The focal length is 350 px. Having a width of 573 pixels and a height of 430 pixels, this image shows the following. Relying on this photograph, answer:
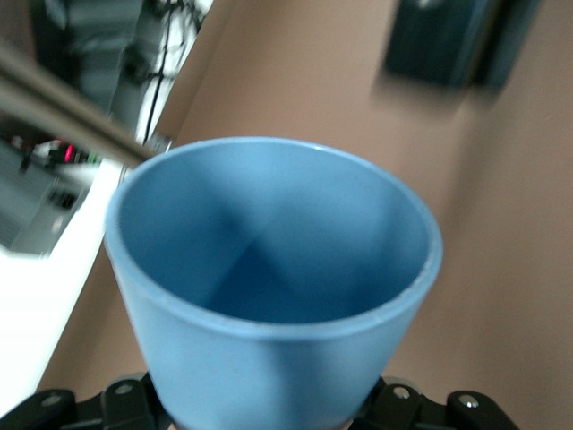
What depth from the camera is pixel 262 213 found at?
0.417 feet

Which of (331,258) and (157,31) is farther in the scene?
(157,31)

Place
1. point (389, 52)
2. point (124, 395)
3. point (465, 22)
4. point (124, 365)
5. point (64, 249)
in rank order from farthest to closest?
point (64, 249), point (124, 365), point (389, 52), point (465, 22), point (124, 395)

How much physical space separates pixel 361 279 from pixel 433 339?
313mm

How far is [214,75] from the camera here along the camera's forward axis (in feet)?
1.680

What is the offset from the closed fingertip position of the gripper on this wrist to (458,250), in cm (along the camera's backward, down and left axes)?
(-23.1, -2.6, -20.4)

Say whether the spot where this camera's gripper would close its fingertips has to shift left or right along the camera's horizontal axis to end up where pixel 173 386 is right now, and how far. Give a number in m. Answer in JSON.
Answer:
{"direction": "left", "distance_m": 0.019}

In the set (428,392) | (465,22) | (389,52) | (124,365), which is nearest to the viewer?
(465,22)

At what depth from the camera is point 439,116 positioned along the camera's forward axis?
0.433 meters

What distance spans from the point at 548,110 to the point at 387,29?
0.226 meters

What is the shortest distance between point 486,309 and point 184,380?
0.387 m

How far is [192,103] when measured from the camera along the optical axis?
509mm

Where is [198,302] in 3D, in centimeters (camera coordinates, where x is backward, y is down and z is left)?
(-13.0, 3.1, 3.4)

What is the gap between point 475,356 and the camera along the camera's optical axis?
0.369 m

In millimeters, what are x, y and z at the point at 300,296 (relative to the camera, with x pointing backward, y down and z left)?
(-142, 32, -5)

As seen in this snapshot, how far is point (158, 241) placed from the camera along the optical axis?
104mm

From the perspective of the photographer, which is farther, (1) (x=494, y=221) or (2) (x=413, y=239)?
(1) (x=494, y=221)

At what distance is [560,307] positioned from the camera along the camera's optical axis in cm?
36.3

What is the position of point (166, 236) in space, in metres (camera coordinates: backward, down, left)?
(-0.107, 0.005, 0.038)

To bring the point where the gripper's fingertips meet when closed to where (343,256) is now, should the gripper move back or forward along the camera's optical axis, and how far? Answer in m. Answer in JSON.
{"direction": "back", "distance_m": 0.039}

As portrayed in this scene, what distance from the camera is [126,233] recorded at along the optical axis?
3.39 inches

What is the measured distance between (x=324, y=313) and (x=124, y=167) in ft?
1.322

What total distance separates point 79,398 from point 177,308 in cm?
51.0

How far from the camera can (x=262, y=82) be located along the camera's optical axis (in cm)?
49.3

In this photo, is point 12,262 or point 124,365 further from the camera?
point 12,262

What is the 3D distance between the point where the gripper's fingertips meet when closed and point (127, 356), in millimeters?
366

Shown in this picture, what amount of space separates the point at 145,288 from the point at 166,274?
0.155 feet
